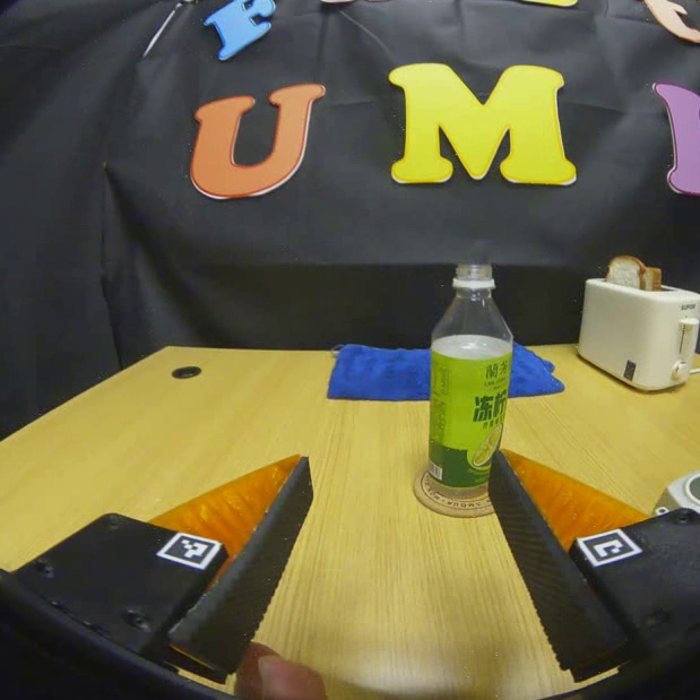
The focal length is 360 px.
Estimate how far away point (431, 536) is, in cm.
21.0
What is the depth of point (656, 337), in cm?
38.8
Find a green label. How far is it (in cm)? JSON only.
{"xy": [466, 383], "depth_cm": 22.5}
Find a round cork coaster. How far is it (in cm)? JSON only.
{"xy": [466, 508], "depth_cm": 23.6}
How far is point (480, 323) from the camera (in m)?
0.23
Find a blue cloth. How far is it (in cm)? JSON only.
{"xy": [376, 372], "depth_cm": 52.1}
